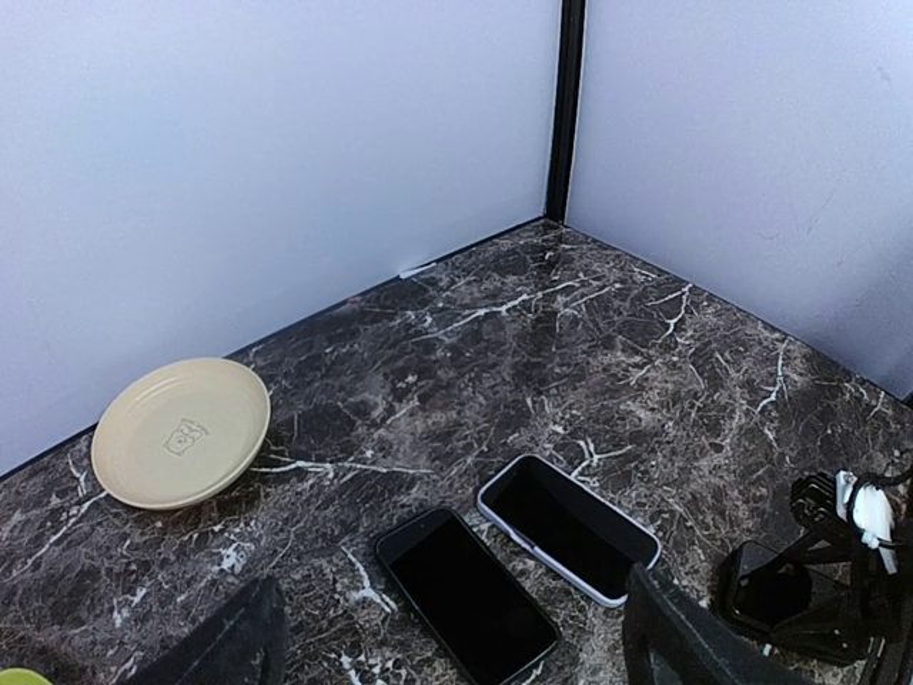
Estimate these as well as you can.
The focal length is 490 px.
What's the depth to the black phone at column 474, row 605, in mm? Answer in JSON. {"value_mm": 321}
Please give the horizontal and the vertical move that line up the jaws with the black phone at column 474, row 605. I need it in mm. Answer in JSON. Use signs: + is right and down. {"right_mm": 18, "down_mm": 216}
